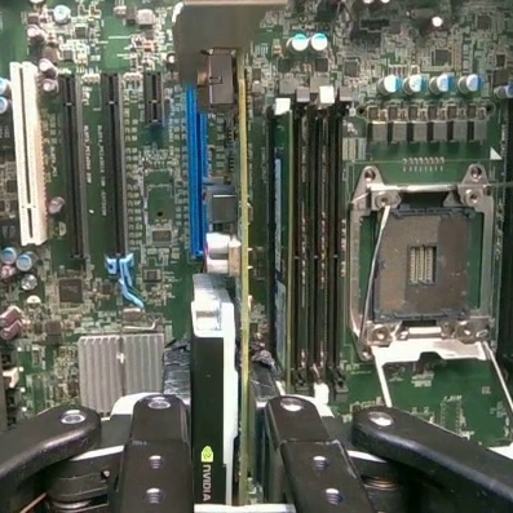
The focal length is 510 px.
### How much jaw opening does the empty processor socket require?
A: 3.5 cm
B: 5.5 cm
B

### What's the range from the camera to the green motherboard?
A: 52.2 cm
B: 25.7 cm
B

